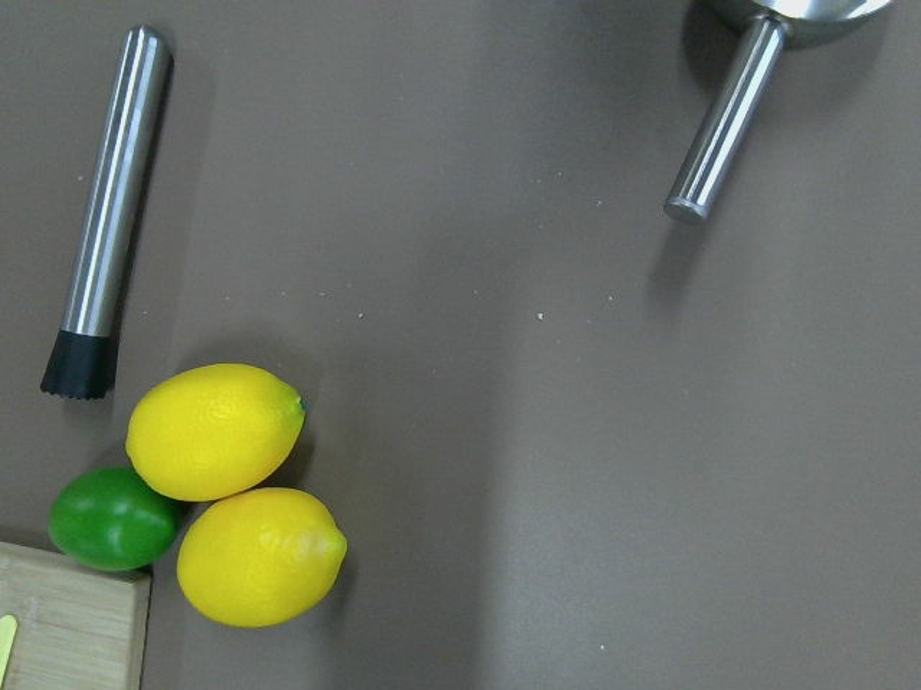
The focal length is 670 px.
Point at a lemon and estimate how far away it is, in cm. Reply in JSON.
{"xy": [212, 430], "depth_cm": 31.5}
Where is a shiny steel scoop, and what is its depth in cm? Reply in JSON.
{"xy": [772, 25], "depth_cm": 28.8}
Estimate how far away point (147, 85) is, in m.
0.362
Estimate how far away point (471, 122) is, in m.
0.353
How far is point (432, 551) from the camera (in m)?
0.357
